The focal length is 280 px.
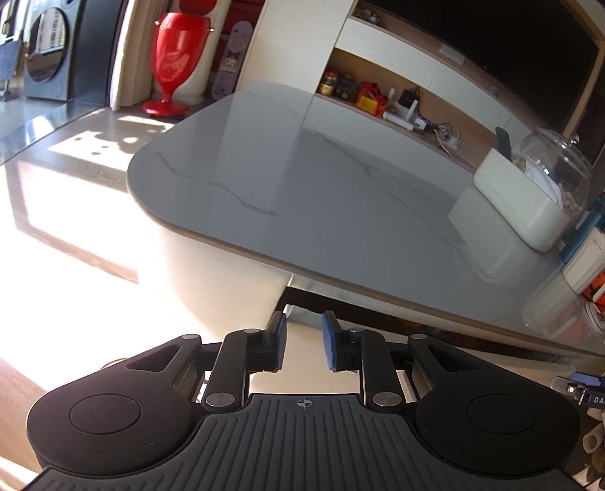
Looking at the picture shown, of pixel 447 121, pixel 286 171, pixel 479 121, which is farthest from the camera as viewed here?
pixel 447 121

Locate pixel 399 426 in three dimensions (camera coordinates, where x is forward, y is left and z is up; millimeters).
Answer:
(51, -21, -38)

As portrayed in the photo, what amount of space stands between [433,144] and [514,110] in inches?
27.24

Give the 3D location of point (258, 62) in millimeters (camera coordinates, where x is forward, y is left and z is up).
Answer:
(1279, 252, 1014)

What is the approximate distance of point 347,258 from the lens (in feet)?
0.632

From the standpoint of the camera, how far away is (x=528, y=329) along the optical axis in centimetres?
21.6

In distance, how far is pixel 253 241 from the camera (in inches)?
6.84

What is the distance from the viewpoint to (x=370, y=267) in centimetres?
19.5

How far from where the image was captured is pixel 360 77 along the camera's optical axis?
4.773ft

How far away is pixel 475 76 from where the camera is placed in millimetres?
1271

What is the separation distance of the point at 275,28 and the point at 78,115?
1.108m

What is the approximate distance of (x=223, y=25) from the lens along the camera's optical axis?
1151 mm

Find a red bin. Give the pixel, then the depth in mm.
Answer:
[178,57], 951 mm

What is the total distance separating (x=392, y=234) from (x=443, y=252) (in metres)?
0.061

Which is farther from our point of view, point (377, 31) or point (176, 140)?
point (377, 31)

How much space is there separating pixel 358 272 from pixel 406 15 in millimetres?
1664

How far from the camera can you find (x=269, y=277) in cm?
18.1

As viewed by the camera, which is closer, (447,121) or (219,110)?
(219,110)
